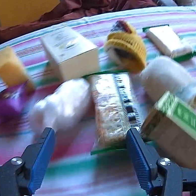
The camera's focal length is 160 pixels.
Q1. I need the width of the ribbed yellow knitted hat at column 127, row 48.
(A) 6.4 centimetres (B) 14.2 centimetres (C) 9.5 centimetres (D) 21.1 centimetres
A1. (A) 6.4 centimetres

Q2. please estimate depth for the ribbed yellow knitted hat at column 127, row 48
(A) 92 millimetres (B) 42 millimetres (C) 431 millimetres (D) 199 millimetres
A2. (D) 199 millimetres

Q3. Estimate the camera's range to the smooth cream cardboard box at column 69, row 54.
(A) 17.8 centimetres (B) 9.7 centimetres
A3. (A) 17.8 centimetres

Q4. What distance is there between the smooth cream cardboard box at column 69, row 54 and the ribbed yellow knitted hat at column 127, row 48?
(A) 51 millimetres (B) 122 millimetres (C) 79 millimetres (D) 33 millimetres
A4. (C) 79 millimetres

